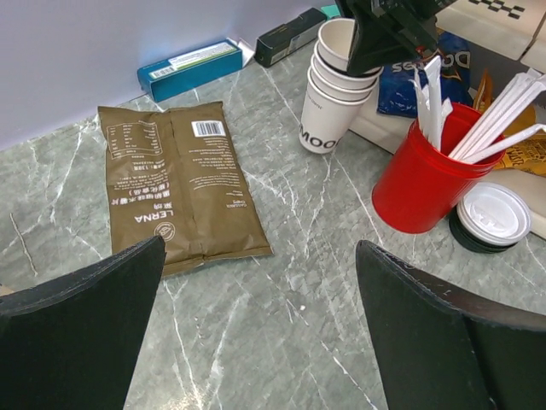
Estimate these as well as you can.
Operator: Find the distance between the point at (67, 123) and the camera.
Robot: 53.2 centimetres
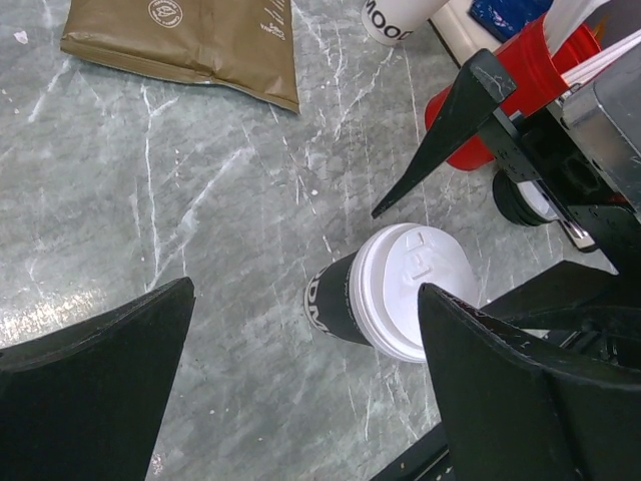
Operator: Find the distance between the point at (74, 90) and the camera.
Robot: 30.0 centimetres
